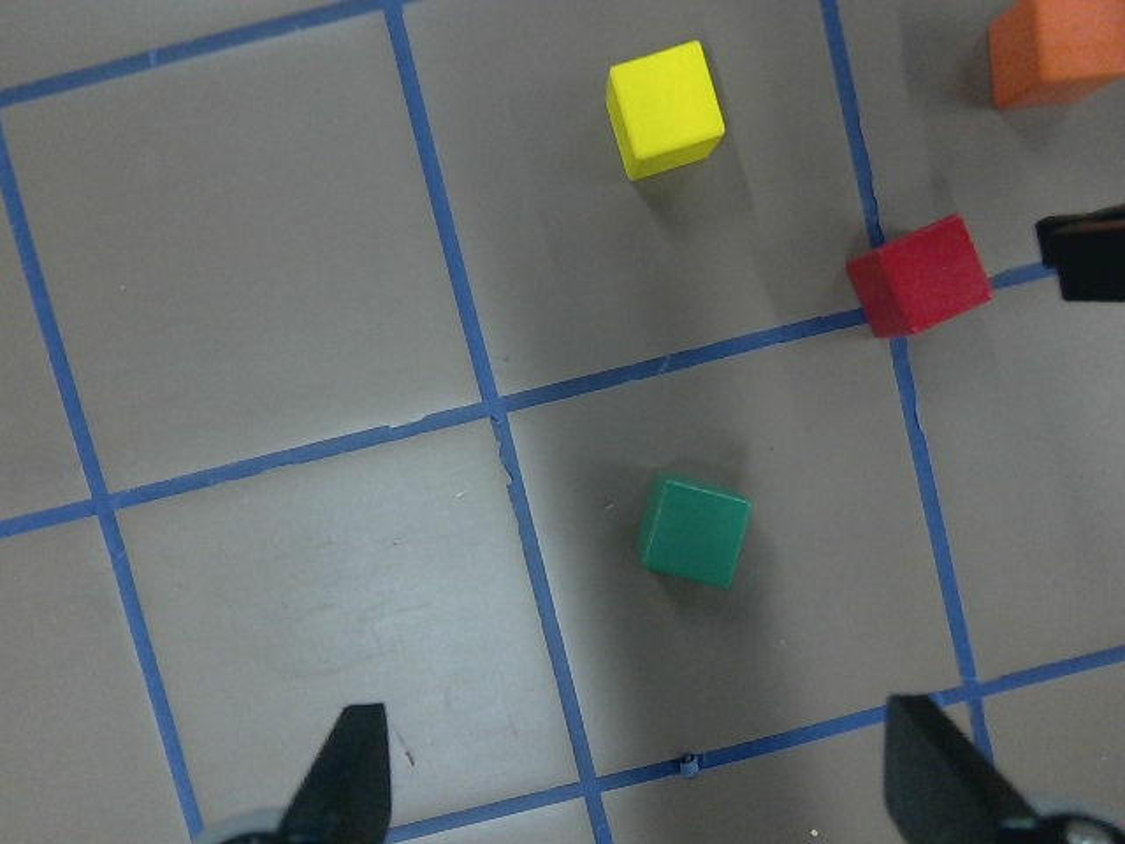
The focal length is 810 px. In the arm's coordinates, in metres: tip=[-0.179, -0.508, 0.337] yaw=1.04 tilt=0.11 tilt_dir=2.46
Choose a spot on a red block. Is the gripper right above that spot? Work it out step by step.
Red block: pixel (927, 276)
Where the gripper would land: (584, 517)
Gap right in the image ≈ 0.180 m
Gap up in the image ≈ 0.129 m
Image right, in the arm's axes = (cos(yaw), sin(yaw)) = (cos(1.04), sin(1.04)) = (0.506, 0.862)
Image up, in the arm's axes = (-sin(yaw), cos(yaw)) = (-0.862, 0.506)
Move = gap right * image right + gap up * image up = 0.180 * (0.506, 0.862) + 0.129 * (-0.862, 0.506) = (-0.020, 0.220) m
New position = tip + move = (-0.179, -0.508) + (-0.020, 0.220) = (-0.199, -0.288) m
Distance to move = sqrt((-0.020)^2 + 0.220^2) = 0.221 m
Lined up (within 0.02 m)? 0.221 >= 0.02, so no
